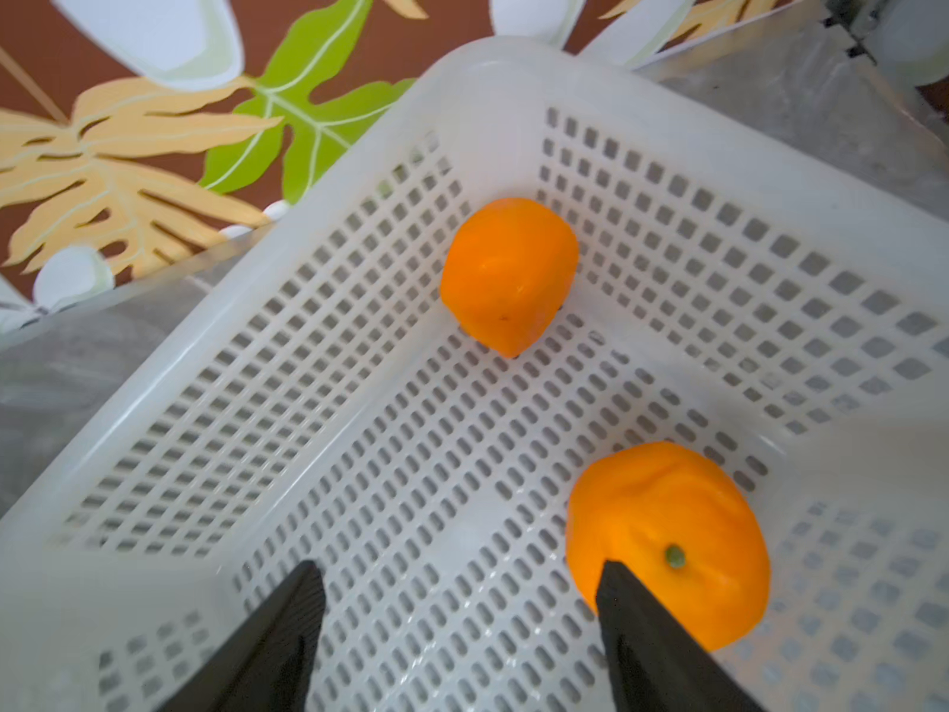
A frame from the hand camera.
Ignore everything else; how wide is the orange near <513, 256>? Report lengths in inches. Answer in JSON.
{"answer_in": 2.3}
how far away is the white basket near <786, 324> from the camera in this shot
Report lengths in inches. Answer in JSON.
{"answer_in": 6.2}
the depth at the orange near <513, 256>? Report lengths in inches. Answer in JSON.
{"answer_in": 7.1}
